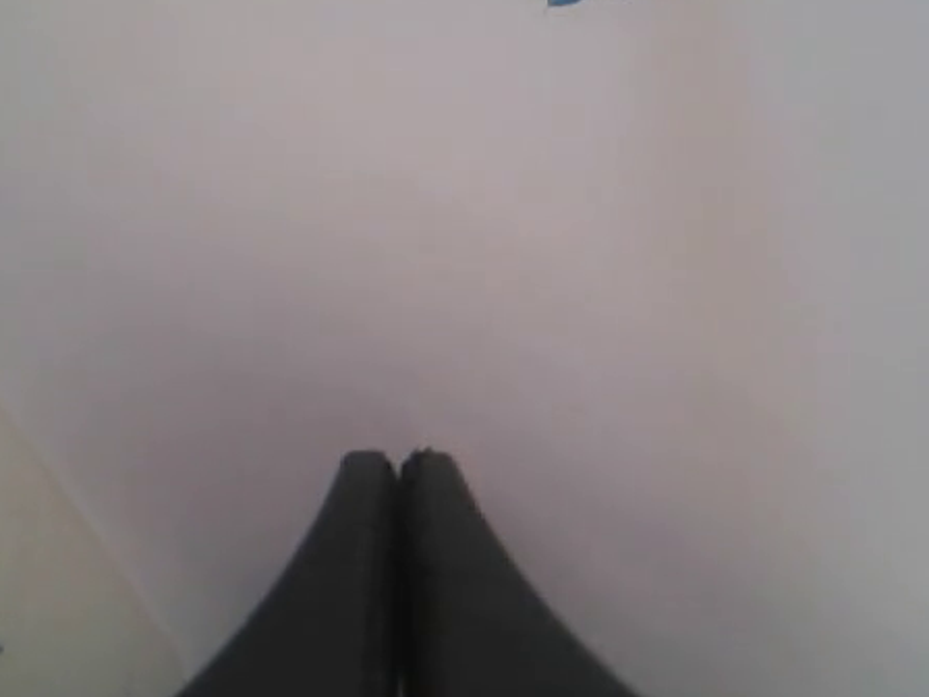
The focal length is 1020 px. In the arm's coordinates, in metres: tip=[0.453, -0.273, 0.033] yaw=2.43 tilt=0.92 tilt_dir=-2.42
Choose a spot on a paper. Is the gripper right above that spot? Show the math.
Paper: pixel (407, 220)
Going straight down, the gripper lands at: (377, 557)
Gap right in the image ≈ 0.004 m
Gap up in the image ≈ 0.051 m
Image right, in the arm's axes = (cos(yaw), sin(yaw)) = (cos(2.43), sin(2.43)) = (-0.757, 0.653)
Image up, in the arm's axes = (-sin(yaw), cos(yaw)) = (-0.653, -0.757)
Move = gap right × image right + gap up × image up = 0.004 × (-0.757, 0.653) + 0.051 × (-0.653, -0.757) = (-0.036, -0.036) m
Goal = tip + move = (0.453, -0.273) + (-0.036, -0.036) = (0.417, -0.309) m
Length of the move = √((-0.036)² + (-0.036)²) = 0.051 m
Lined up (within 0.02 m)? 0.051 ≥ 0.02, so no
